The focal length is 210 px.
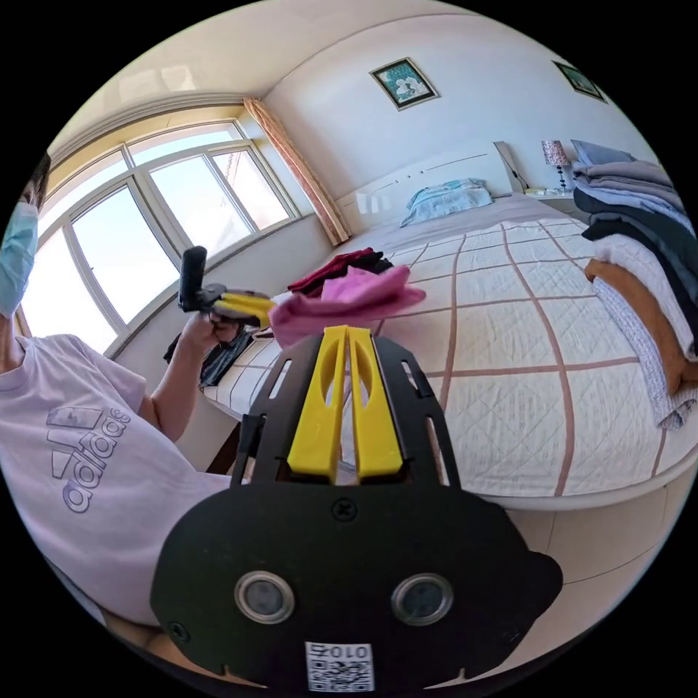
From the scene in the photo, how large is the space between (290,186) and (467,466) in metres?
2.661

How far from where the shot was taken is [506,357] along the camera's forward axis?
0.257 metres

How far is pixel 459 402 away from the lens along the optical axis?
253mm

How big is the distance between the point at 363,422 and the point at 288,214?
8.404 feet

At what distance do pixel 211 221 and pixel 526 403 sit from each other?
83.08 inches

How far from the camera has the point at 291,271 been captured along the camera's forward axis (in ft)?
5.674

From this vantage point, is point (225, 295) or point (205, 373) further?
point (205, 373)

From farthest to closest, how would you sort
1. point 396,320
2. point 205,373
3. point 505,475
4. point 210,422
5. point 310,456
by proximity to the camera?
point 210,422
point 205,373
point 396,320
point 505,475
point 310,456

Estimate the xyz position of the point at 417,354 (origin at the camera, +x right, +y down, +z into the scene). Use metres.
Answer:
(0.125, 0.010, 0.359)

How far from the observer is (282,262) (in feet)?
5.495

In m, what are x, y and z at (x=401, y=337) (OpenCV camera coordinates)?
(0.110, -0.023, 0.420)

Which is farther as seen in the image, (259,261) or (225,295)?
(259,261)

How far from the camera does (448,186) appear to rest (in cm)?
130.2

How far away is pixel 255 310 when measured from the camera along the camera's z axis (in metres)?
0.285

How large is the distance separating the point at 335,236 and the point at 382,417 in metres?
2.324

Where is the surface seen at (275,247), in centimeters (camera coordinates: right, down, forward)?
(-64.9, -89.8, 163.3)

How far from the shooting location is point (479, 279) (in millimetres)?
446

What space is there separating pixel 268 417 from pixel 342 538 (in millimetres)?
50

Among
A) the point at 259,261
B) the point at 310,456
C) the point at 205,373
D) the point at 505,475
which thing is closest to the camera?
the point at 310,456

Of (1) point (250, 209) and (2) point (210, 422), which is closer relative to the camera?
(2) point (210, 422)

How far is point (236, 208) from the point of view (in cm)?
146.1

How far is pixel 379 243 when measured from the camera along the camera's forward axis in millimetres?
1330

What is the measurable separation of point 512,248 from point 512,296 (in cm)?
30.6
